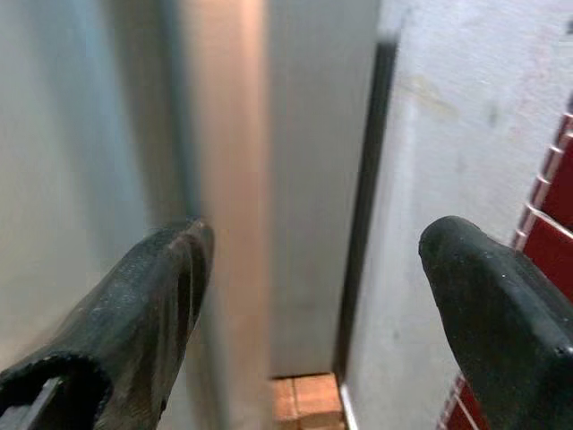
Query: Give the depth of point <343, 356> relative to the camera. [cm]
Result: 85cm
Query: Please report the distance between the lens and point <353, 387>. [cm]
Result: 81cm
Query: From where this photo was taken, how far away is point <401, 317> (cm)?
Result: 54cm
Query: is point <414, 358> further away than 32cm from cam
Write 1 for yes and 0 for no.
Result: 1
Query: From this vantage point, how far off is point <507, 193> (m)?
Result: 0.30m
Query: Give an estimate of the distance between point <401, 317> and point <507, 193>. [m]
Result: 0.29m
